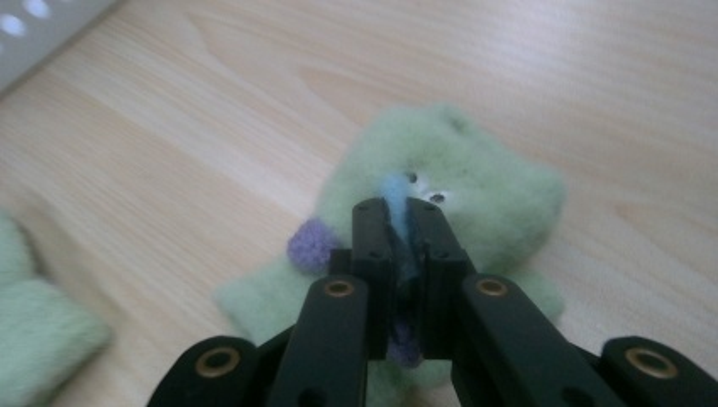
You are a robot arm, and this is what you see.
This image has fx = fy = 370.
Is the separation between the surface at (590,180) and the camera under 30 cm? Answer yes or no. yes
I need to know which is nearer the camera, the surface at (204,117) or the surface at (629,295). the surface at (629,295)
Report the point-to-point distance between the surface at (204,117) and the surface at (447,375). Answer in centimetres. 15.1 cm
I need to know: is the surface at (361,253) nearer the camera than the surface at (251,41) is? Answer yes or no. yes
